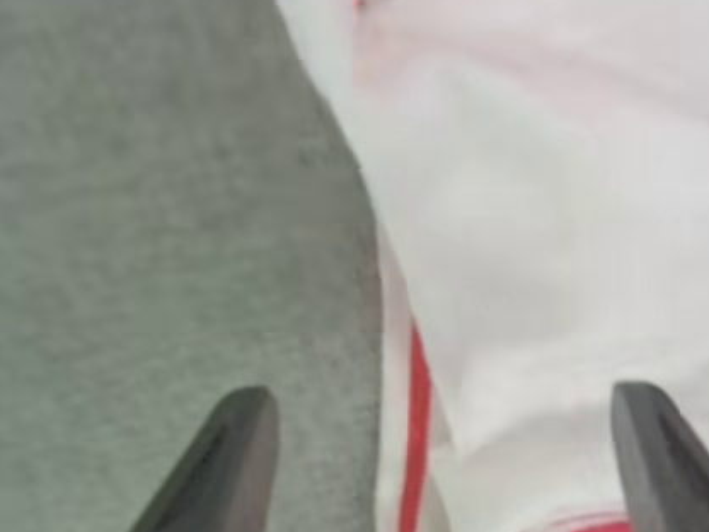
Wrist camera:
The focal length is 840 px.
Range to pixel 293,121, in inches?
5.5 in

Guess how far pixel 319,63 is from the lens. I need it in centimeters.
13.6 cm

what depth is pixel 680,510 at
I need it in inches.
3.1 in

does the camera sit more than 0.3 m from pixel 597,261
No

